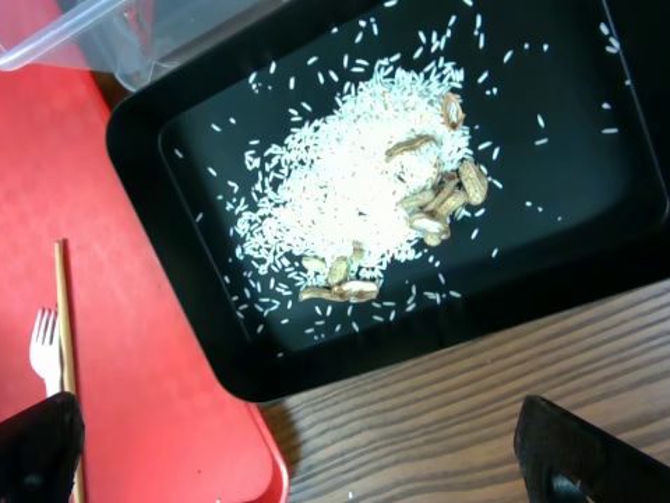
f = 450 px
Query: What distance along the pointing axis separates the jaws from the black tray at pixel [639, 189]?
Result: 0.154 m
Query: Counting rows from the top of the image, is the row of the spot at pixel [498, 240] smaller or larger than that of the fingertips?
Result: Smaller
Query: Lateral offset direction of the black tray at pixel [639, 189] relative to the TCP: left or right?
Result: Right
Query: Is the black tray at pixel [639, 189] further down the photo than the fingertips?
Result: No
